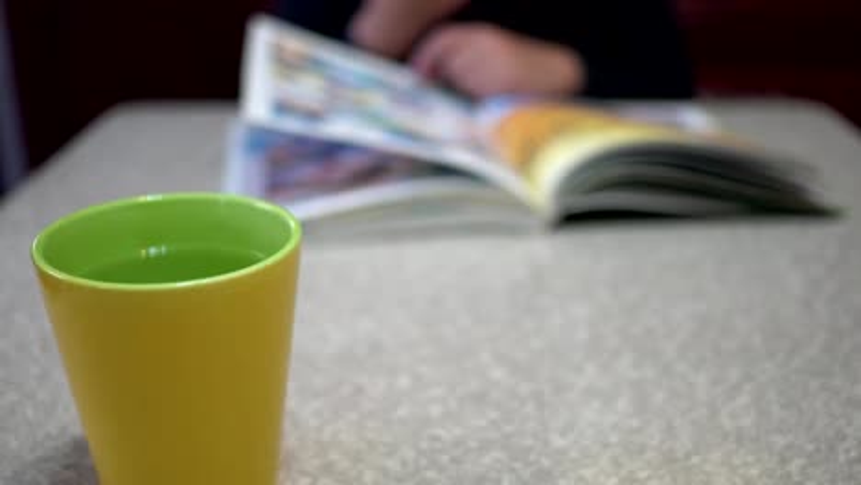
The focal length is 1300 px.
Measured end to end, the open magazine at column 473, row 147 is approximately 40.0 cm.
